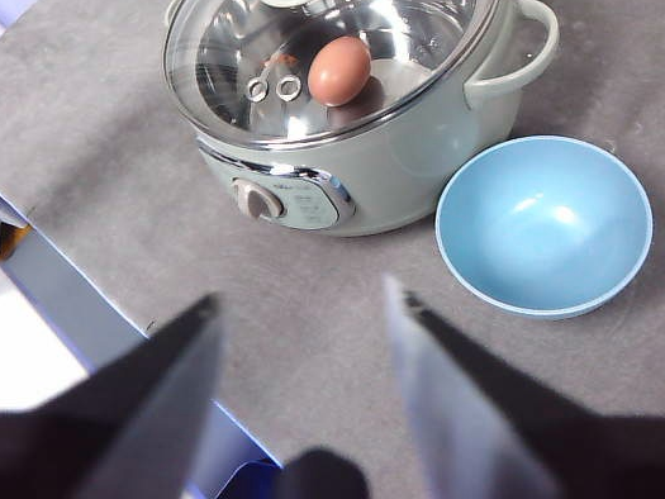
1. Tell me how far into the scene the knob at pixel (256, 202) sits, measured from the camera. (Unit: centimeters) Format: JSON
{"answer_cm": 38.0}
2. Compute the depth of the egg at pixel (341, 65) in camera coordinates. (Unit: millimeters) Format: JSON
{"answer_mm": 422}
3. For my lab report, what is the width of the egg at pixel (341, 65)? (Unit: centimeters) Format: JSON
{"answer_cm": 5.4}
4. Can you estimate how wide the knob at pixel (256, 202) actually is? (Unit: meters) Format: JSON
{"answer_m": 0.035}
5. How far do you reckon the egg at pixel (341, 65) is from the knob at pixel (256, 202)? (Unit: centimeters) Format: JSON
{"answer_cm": 12.4}
